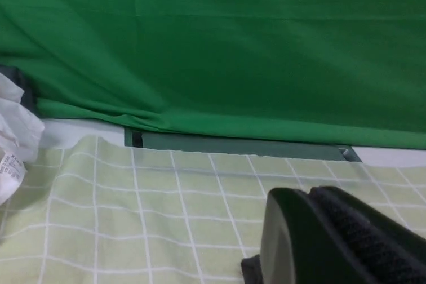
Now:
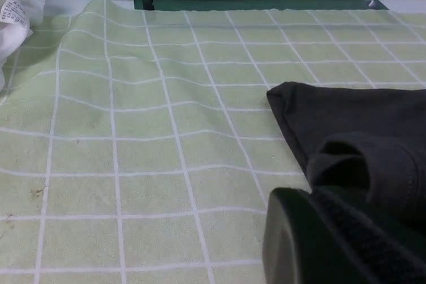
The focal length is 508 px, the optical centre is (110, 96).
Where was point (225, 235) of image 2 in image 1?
out of view
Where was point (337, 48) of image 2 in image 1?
hidden
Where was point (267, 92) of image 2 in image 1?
[242, 261]
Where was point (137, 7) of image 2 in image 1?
[126, 142]
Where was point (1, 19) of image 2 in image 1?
out of view
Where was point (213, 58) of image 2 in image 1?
[194, 211]
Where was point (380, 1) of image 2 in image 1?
[354, 150]
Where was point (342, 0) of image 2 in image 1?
[318, 147]
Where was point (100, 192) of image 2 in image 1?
out of view
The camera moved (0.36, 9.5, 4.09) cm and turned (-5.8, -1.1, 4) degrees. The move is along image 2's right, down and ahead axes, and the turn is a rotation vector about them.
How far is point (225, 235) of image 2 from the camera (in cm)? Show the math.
In image 1: out of view, so can't triangulate
Depth ≈ 30.2 cm
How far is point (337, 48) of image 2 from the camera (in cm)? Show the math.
In image 1: hidden, so can't triangulate
Depth ≈ 51.5 cm
